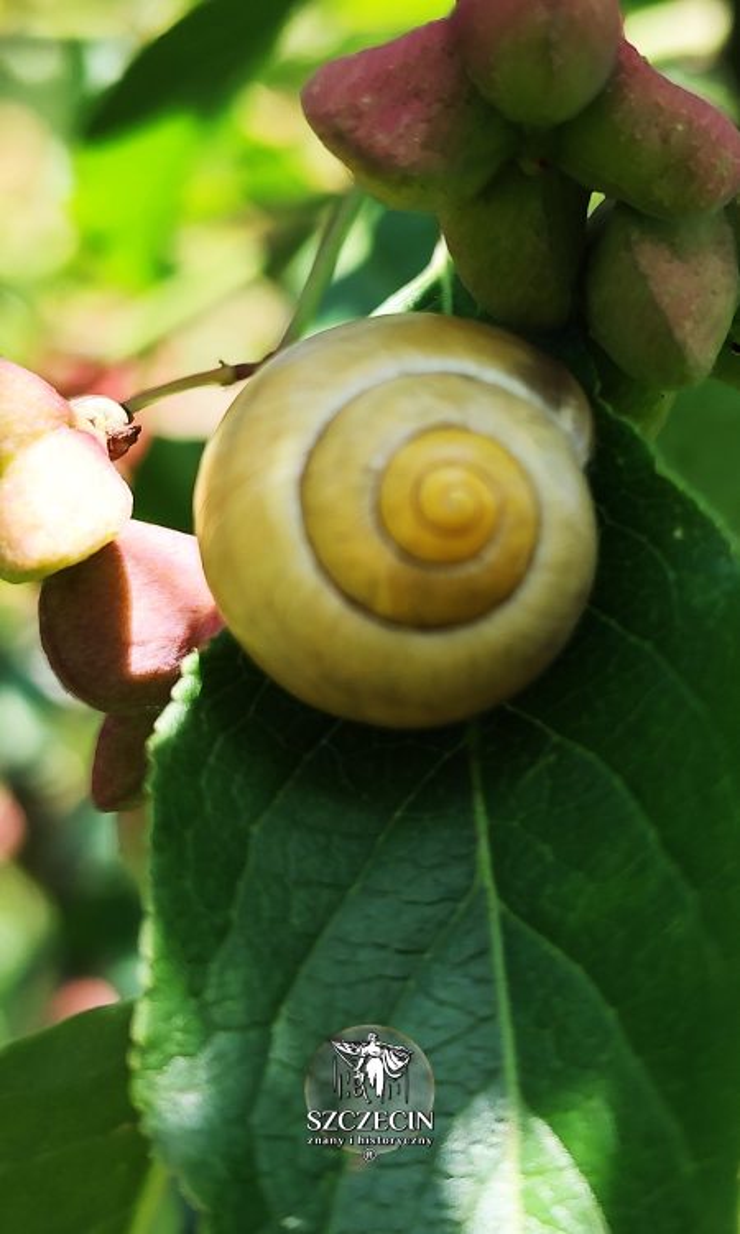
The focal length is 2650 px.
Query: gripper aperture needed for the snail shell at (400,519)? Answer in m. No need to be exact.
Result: approximately 0.02 m
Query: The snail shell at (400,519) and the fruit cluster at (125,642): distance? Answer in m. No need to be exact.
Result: approximately 0.02 m
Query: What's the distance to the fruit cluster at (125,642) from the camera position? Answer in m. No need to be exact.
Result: approximately 0.13 m
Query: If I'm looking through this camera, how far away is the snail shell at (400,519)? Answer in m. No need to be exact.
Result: approximately 0.12 m
